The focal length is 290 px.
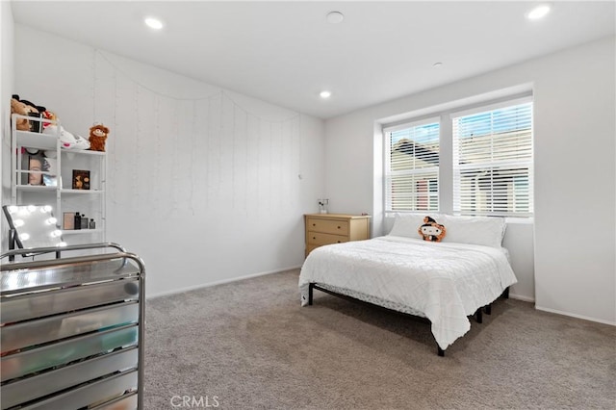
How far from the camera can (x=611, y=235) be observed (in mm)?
2559

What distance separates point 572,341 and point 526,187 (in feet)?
5.59

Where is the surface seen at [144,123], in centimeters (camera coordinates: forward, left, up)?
(316, 178, 89)

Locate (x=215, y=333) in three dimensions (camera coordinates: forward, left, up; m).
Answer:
(2.36, 0.76, -1.05)

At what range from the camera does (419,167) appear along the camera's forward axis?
424 centimetres

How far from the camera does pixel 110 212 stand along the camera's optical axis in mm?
2930

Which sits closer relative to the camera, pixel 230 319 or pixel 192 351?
pixel 192 351

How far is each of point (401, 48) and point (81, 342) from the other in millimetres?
3143

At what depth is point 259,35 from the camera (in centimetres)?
259

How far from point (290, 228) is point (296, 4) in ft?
10.3

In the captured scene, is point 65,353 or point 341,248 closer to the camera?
point 65,353

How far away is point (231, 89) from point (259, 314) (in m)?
2.85

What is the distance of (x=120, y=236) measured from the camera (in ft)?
9.82

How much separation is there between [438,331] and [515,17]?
8.25 feet

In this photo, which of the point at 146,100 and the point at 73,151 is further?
the point at 146,100

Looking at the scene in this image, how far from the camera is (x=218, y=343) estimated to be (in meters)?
2.20

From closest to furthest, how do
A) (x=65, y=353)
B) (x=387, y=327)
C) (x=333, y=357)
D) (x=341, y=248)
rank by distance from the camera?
(x=65, y=353) → (x=333, y=357) → (x=387, y=327) → (x=341, y=248)

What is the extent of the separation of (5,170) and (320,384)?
8.52 feet

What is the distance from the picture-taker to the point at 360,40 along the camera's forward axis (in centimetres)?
266

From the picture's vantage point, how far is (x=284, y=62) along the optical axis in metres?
3.10

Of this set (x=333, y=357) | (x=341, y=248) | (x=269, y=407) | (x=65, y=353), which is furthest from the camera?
(x=341, y=248)

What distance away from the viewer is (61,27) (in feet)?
8.25

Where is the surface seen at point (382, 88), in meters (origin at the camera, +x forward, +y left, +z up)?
(3.76, -0.97, 1.52)
